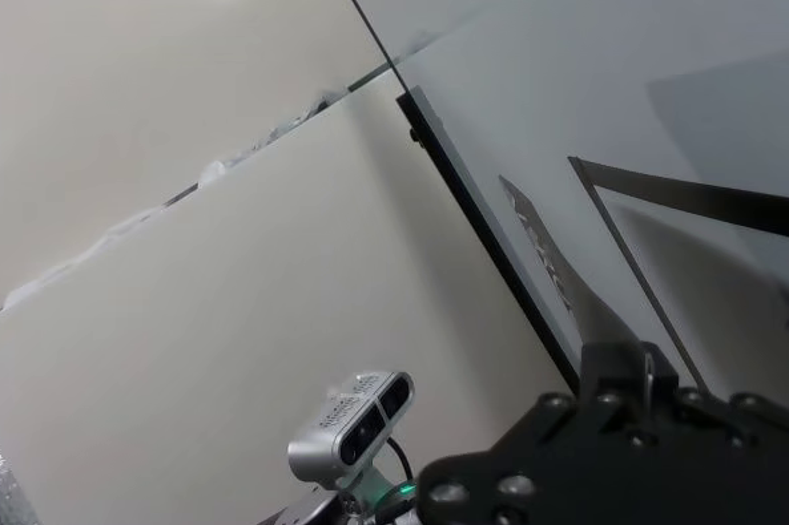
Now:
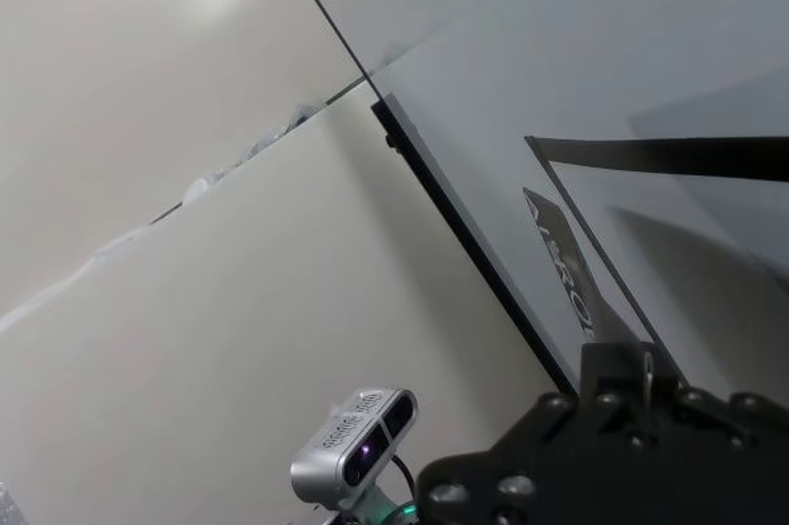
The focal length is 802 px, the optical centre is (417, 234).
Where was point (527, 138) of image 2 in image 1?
[571, 159]
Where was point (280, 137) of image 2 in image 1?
[300, 123]
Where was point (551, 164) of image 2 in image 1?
[596, 188]
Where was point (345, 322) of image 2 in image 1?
[358, 315]
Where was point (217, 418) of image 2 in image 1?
[225, 406]
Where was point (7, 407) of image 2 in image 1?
[13, 385]
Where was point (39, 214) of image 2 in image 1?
[52, 189]
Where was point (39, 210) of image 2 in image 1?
[52, 185]
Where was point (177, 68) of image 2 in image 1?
[198, 46]
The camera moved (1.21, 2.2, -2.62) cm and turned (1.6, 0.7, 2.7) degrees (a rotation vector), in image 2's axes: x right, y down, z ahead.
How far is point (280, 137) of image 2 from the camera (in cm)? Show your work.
In image 1: (300, 123)
Lens distortion: small
With the camera's turn undone = (300, 123) rotated by (-1.6, -0.7, -2.7) degrees = (286, 151)
Parallax in y = 151 - 137 = 14 px
Pixels from centre = 151 - 234 = -83 px
Depth = (focal length · move down - pixels from centre · move ahead) / parallax = (802 · 2.2 - (-83) · (-2.62)) / 14 = (1764.4 - 217.46) / 14 = 1546.94 / 14 = 110.5 cm
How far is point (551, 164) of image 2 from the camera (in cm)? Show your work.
In image 1: (596, 188)
Lens distortion: small
With the camera's turn undone = (596, 188) rotated by (-1.6, -0.7, -2.7) degrees = (584, 202)
Parallax in y = 202 - 164 = 38 px
Pixels from centre = 202 - 234 = -32 px
Depth = (focal length · move down - pixels from centre · move ahead) / parallax = (802 · 2.2 - (-32) · (-2.62)) / 38 = (1764.4 - 83.84) / 38 = 1680.56 / 38 = 44.2 cm
